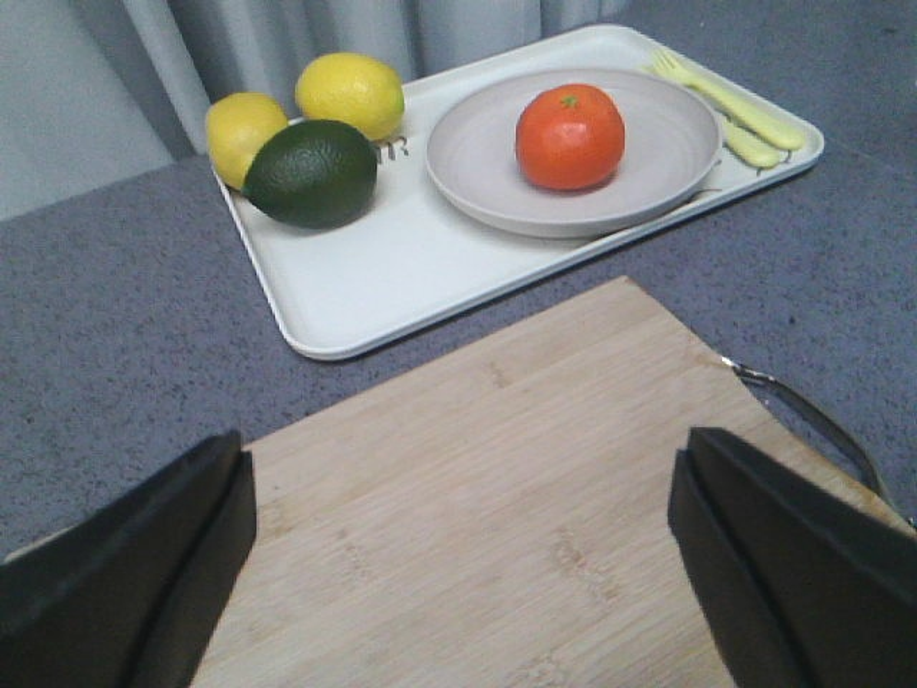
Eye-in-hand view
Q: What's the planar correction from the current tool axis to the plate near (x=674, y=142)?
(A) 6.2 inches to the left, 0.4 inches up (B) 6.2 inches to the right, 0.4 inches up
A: B
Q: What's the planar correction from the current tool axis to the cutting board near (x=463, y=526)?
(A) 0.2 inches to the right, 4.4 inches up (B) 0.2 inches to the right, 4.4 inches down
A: B
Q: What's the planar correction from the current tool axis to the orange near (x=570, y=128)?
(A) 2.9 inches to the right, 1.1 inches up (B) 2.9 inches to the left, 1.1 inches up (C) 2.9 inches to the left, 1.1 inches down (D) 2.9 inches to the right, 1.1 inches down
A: A
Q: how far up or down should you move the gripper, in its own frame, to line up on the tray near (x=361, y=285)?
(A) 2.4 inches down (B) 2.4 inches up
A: A
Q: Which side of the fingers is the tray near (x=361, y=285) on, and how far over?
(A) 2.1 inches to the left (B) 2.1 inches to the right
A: A
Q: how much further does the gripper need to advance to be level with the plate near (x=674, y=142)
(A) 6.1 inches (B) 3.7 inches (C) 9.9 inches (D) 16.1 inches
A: D
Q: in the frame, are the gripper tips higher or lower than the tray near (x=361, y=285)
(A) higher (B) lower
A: B
